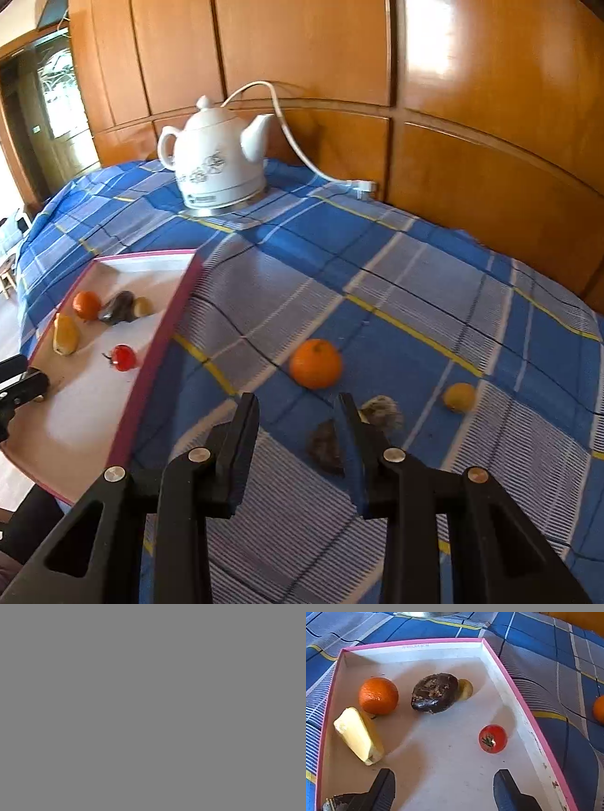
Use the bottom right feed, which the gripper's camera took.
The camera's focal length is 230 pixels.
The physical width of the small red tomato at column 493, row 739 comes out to twenty-six millimetres.
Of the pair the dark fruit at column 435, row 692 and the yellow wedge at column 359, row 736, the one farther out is the dark fruit.
